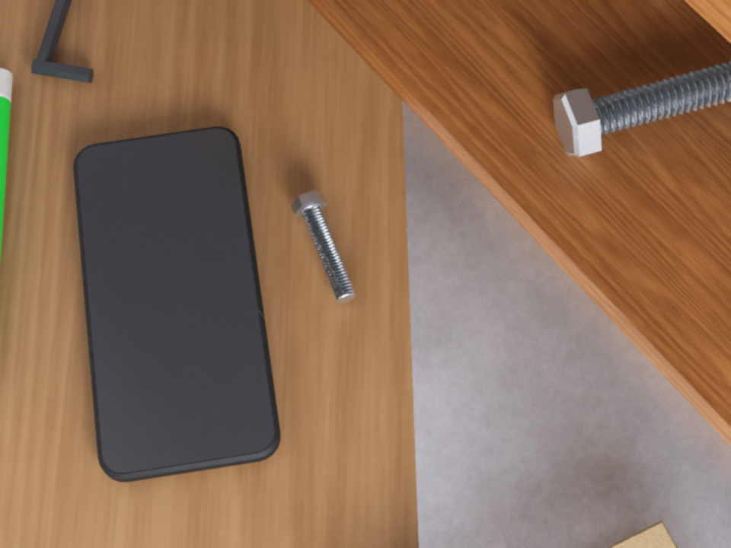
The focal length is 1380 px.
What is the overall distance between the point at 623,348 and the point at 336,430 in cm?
11.6

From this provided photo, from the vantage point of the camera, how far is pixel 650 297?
53.0cm

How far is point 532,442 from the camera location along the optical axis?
0.524m

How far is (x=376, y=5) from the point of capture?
0.582m

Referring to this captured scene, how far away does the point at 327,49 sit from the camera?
0.591 m

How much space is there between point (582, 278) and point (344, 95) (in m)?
0.129

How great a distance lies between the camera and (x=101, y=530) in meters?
0.513

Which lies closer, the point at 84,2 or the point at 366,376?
the point at 366,376

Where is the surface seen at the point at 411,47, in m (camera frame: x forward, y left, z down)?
(0.574, -0.019, -0.094)

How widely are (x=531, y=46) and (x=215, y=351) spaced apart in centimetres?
18.3

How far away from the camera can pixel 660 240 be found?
540 mm

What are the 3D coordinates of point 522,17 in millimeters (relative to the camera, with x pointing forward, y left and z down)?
(579, -66, -108)

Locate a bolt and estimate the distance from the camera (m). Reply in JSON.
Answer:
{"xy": [324, 242], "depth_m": 0.546}

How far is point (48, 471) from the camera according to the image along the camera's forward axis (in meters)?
0.522

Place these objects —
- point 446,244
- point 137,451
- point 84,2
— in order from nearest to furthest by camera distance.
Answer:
point 137,451
point 446,244
point 84,2

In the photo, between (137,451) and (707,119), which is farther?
(707,119)

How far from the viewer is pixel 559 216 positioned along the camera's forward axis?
0.544 metres

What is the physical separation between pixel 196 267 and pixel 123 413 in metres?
0.065
